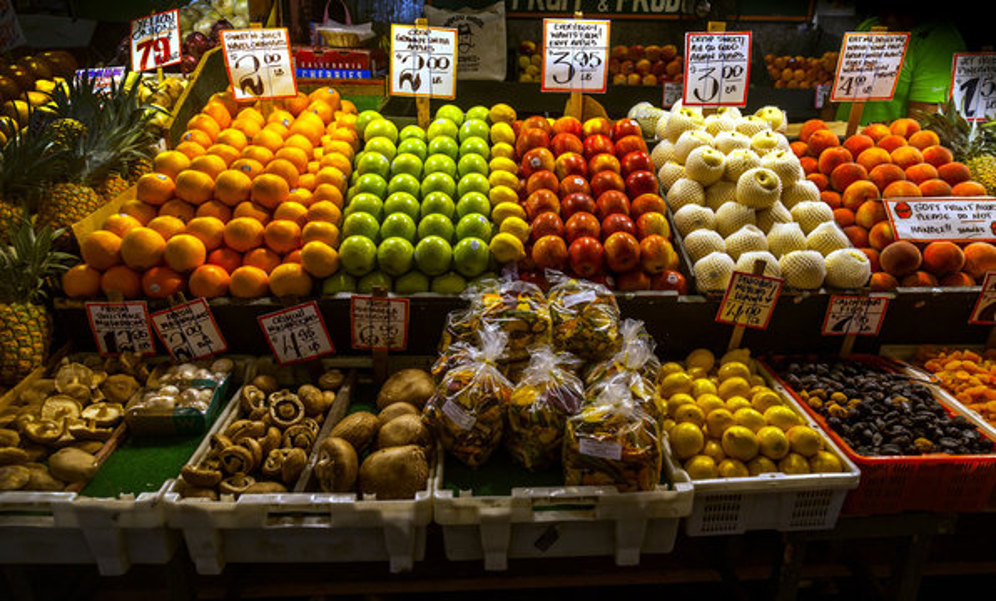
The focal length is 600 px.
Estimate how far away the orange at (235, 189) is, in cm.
279.1
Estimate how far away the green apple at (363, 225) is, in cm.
268.6
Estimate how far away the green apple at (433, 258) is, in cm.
260.0
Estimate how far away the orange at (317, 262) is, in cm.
253.3
